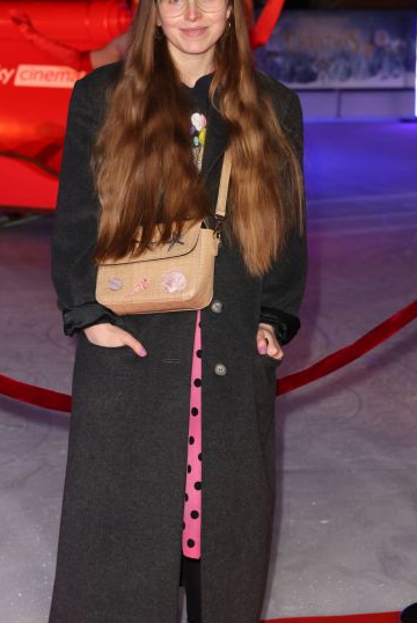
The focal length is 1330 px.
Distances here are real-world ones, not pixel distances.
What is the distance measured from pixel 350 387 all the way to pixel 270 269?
2.53 metres

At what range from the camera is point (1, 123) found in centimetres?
767

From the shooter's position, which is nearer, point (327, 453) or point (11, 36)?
point (327, 453)

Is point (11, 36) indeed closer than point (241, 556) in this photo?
No

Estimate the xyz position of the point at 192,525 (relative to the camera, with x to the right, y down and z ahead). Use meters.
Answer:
(-0.03, 0.40, 2.48)

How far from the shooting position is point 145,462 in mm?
2416

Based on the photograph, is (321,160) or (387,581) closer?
(387,581)

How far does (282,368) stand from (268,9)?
308 cm

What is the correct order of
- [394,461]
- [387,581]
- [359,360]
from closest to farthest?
1. [387,581]
2. [394,461]
3. [359,360]

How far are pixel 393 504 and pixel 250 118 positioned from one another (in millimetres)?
1752

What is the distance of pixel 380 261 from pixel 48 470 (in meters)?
3.51

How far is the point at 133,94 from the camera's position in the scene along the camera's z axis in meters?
2.35

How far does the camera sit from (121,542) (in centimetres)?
246

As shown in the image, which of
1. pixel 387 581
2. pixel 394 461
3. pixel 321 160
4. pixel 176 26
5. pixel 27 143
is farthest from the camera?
pixel 321 160

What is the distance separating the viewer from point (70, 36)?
7454mm

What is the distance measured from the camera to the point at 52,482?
3914mm

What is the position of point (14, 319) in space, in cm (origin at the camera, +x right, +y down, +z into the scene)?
(-86, 3, 586)

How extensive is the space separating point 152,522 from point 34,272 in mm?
4519

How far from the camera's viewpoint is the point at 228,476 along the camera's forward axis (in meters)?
2.44

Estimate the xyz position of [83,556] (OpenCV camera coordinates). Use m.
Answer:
(-0.23, 0.46, 2.48)

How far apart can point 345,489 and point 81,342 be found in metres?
1.65

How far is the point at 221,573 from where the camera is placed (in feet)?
8.04

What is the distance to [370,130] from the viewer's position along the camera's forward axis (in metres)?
13.3
